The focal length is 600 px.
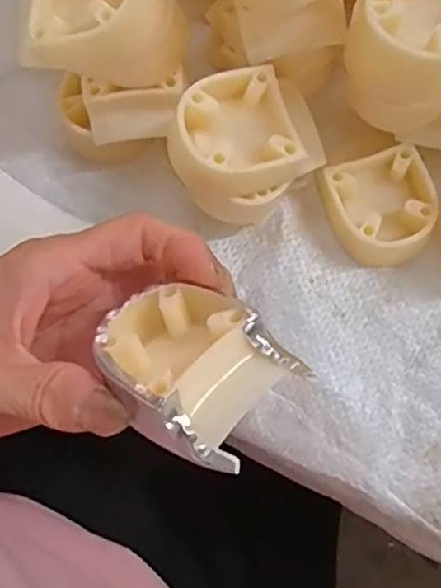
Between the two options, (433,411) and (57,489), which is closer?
(433,411)

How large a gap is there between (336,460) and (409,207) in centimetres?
11.8

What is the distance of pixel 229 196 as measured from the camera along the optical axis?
0.822 feet

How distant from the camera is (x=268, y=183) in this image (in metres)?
0.252

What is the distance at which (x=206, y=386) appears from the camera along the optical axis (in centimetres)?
18.8

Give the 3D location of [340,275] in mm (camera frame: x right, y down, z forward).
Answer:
(57, -9, 285)

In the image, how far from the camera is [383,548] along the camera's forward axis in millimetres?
934

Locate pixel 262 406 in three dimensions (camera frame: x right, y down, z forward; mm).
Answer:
(19, 51, 278)

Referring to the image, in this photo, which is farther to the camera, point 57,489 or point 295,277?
point 57,489

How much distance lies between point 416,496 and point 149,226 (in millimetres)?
167

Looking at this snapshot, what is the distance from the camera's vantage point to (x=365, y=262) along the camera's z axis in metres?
0.282

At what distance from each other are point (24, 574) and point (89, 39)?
0.710 ft

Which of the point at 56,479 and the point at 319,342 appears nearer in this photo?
the point at 319,342

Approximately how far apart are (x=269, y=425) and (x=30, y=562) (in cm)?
11.6

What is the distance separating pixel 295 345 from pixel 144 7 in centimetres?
15.7

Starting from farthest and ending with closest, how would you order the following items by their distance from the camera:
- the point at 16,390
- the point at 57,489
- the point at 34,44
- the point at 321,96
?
1. the point at 57,489
2. the point at 321,96
3. the point at 34,44
4. the point at 16,390

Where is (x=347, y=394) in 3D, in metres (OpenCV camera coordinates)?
(0.057, 0.045, 0.273)

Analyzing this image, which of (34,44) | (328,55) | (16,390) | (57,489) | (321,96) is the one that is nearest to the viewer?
(16,390)

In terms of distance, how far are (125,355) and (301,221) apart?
124 mm

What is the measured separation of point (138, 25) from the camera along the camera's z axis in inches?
8.83

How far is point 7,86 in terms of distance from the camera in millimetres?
308

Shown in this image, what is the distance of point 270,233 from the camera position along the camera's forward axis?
0.949 ft

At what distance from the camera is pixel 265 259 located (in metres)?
0.288
